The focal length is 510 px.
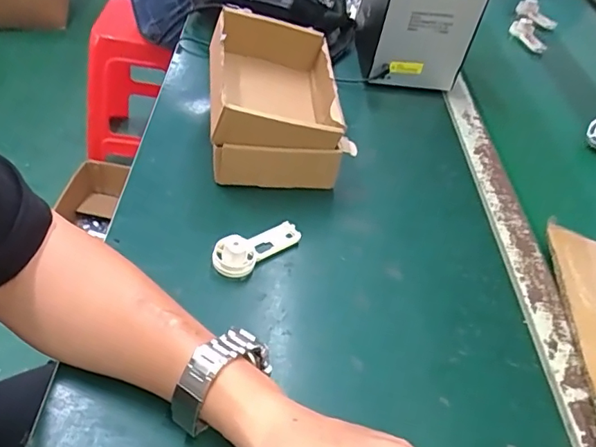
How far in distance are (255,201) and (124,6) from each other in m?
1.09

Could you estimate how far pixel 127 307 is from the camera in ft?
1.15

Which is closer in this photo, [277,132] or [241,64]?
[277,132]

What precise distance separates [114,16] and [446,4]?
3.383 feet

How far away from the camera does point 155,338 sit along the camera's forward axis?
1.132 ft

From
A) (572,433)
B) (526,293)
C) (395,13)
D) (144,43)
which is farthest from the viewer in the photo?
(144,43)

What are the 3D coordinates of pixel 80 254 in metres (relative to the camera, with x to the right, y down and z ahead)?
(-0.167, 0.024, 0.380)

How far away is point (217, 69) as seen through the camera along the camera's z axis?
54.0cm

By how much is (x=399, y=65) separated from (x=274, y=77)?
20.8cm

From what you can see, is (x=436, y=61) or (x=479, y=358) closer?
(x=479, y=358)

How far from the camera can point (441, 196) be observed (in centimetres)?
59.7

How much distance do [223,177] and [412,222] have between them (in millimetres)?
209

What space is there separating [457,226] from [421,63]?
0.29 metres

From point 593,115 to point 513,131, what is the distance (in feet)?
0.33

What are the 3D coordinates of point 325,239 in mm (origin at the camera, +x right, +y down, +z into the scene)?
(27, 17, 532)

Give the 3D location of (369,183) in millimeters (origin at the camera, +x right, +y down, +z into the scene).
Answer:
(81, -46, 610)

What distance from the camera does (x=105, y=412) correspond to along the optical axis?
1.185 feet

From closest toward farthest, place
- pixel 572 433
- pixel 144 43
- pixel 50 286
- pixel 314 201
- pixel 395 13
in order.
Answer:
pixel 50 286 → pixel 572 433 → pixel 314 201 → pixel 395 13 → pixel 144 43

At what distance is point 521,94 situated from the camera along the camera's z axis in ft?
2.83

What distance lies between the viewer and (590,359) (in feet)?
1.52

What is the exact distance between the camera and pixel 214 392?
0.32m

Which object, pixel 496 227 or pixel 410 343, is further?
pixel 496 227

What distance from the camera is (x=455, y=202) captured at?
59.5cm
